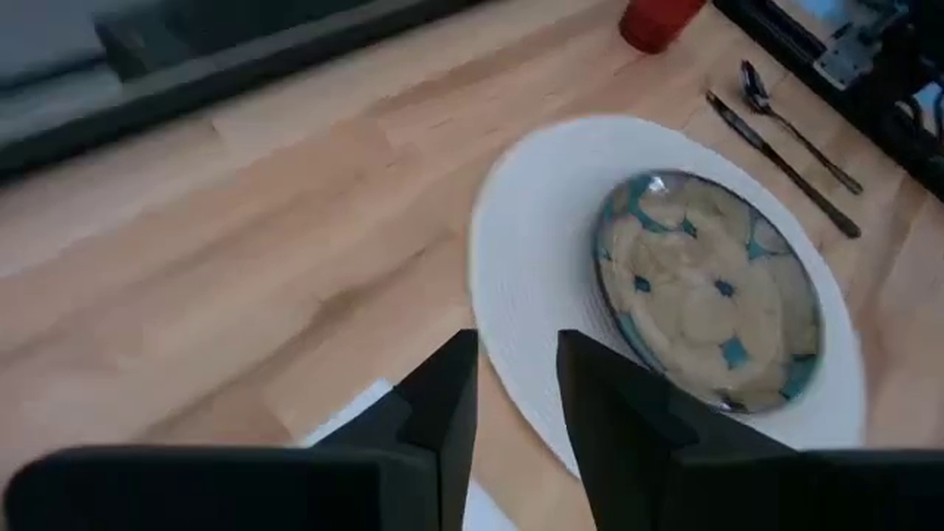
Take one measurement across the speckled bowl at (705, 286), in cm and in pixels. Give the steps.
True size: about 21.6 cm
Opposite edges: (609, 194), (804, 389)
Size in the image = sqrt((804 - 609)^2 + (389 - 194)^2) = 276 px
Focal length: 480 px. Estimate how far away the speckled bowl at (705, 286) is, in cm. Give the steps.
Depth = focal length * true size / size in the image = 480 * 21.6 / 276 = 37.6 cm
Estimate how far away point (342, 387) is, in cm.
29.6
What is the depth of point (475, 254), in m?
0.36
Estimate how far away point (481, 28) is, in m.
0.49
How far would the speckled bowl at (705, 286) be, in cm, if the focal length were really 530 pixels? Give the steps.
Depth = focal length * true size / size in the image = 530 * 21.6 / 276 = 41.5 cm
